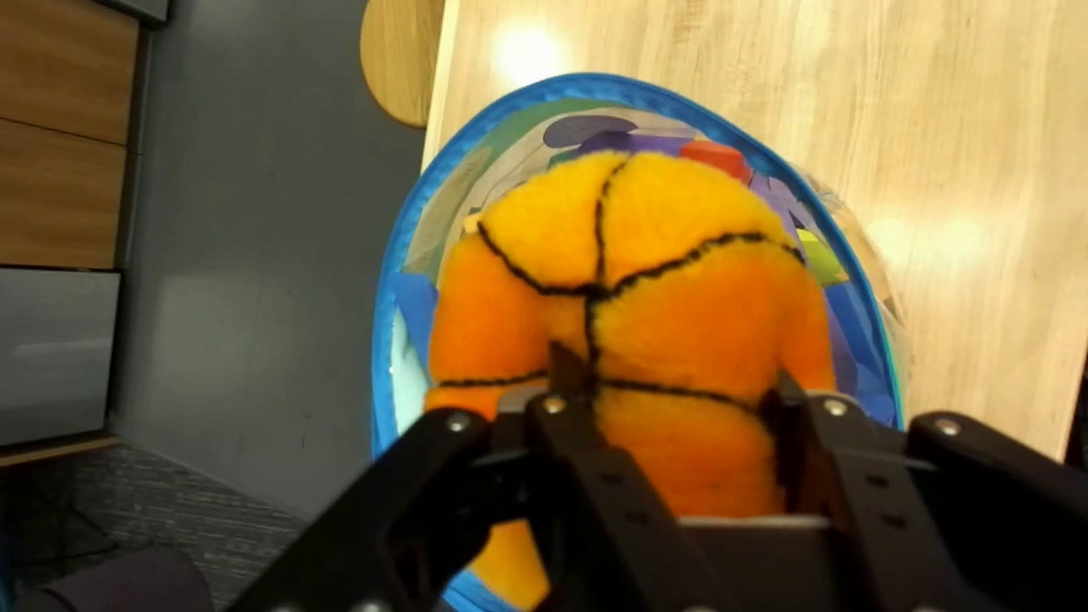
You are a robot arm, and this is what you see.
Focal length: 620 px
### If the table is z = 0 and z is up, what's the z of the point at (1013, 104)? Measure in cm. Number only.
0.0

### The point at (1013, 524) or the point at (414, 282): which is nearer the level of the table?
point at (414, 282)

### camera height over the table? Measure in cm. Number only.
57.2

